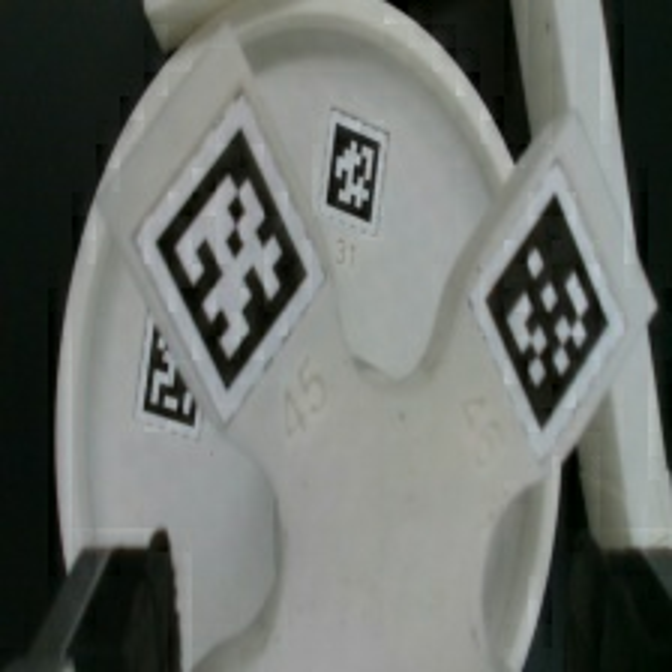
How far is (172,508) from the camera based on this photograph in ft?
0.65

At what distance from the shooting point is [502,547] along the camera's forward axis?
221 millimetres

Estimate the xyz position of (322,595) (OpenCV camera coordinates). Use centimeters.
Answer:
(-0.3, 2.8, 8.8)

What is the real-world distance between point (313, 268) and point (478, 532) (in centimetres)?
4.2

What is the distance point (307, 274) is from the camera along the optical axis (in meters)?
0.09

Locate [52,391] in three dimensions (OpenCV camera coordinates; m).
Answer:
(-0.117, 0.014, 0.193)

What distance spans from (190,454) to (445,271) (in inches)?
4.65

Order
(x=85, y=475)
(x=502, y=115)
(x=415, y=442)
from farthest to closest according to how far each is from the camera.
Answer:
1. (x=502, y=115)
2. (x=85, y=475)
3. (x=415, y=442)

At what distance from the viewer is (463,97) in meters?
0.20

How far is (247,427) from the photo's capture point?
0.08 metres

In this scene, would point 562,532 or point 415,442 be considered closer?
point 415,442

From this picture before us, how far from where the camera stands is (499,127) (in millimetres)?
215

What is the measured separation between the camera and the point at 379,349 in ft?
0.68

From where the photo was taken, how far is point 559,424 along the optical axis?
0.09 m

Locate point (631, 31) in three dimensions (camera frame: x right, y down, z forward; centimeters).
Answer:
(13.7, -7.9, 22.3)

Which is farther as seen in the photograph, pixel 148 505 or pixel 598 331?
pixel 148 505

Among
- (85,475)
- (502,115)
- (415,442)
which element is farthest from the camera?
(502,115)

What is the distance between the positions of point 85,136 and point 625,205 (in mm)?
222

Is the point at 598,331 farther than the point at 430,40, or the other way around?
the point at 430,40

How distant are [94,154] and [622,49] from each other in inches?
9.32

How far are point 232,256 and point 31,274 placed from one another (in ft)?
0.50

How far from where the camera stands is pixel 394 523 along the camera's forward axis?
89mm
